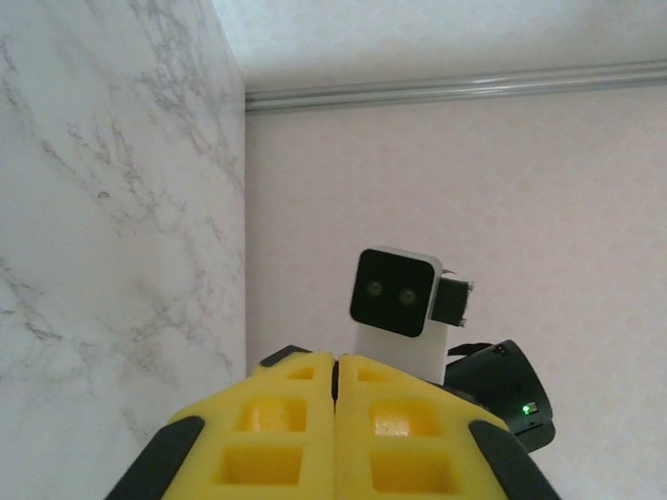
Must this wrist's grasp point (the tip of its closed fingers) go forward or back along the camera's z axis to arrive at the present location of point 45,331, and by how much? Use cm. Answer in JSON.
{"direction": "forward", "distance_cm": 13.4}

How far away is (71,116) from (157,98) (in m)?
0.145

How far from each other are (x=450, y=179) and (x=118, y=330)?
2.138 feet

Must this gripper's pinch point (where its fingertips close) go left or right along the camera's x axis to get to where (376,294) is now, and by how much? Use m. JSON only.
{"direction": "right", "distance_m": 0.022}

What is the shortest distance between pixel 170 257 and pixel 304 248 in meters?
0.377

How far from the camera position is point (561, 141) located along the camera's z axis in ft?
2.619

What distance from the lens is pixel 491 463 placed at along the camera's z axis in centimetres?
5.4

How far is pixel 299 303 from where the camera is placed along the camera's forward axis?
73.9 centimetres

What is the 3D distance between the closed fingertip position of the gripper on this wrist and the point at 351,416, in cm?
3.0

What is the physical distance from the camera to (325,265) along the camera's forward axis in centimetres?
75.5

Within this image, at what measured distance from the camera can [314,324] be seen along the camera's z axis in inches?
28.72

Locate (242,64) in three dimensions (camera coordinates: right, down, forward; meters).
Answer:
(-0.164, -0.337, 0.742)

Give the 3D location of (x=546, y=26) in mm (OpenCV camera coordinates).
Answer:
(364, -376, 685)

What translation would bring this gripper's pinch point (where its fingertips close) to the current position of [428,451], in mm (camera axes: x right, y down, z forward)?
(13, 0, -37)

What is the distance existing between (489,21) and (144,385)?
0.722m

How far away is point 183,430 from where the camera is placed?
0.061m

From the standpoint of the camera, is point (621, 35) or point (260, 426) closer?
point (260, 426)

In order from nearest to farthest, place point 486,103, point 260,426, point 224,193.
1. point 260,426
2. point 224,193
3. point 486,103

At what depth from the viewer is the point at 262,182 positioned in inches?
31.39

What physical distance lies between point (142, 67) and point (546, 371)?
0.742 metres

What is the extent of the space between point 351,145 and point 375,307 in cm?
64.5

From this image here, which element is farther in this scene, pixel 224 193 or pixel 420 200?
pixel 420 200

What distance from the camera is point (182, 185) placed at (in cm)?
44.8

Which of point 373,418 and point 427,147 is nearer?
point 373,418

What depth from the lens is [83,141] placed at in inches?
10.81

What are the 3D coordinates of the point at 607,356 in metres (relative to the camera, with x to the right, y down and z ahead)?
(0.479, 0.189, 0.704)

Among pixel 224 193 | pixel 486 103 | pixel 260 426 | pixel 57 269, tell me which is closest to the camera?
pixel 260 426
